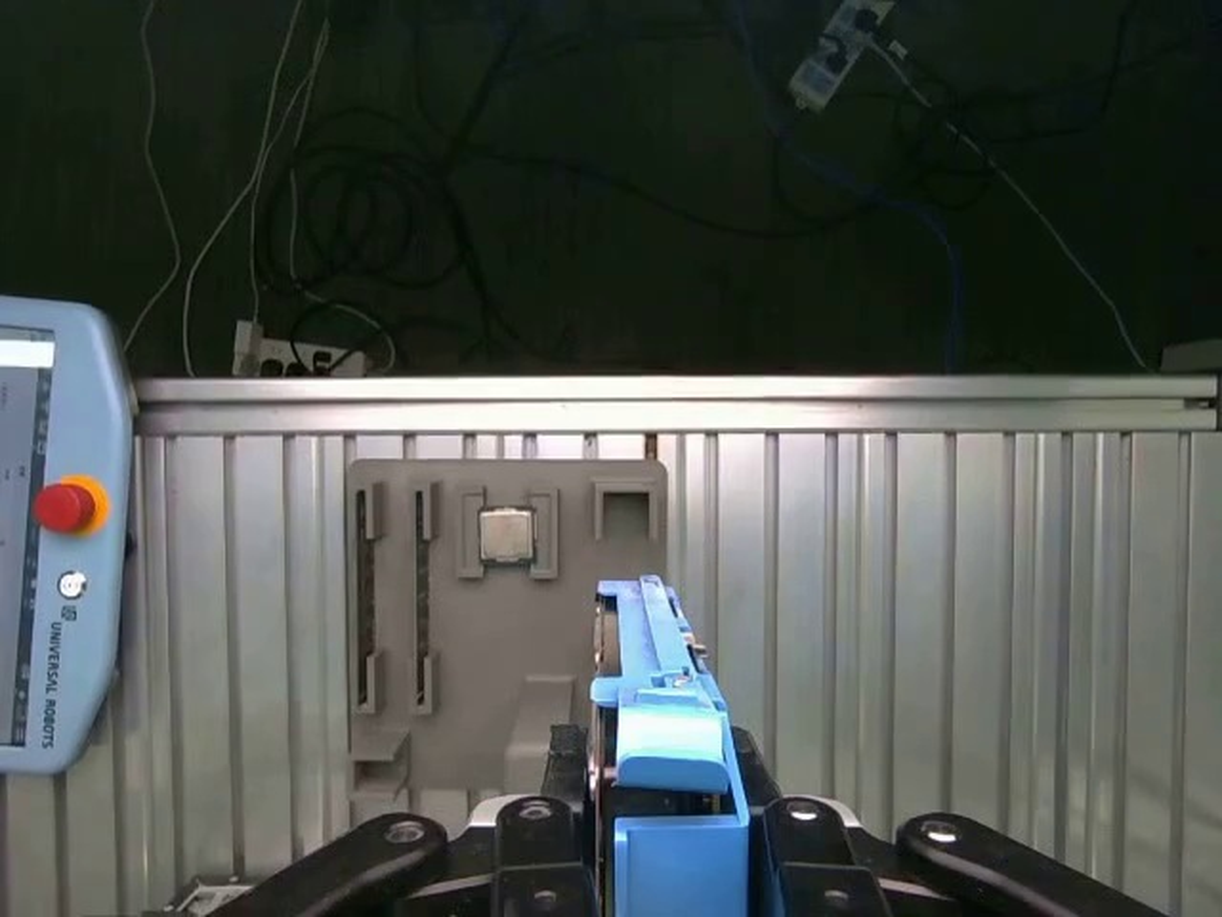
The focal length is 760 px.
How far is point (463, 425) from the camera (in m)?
0.50
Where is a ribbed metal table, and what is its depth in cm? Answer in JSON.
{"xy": [955, 633], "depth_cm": 50.6}
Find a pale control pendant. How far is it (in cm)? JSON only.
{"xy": [48, 575], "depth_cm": 46.4}
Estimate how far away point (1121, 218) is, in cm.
134.5
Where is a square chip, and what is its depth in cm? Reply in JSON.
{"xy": [506, 537], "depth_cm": 48.0}
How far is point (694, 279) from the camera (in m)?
1.34
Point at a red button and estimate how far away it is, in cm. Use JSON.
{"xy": [67, 505], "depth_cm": 44.4}
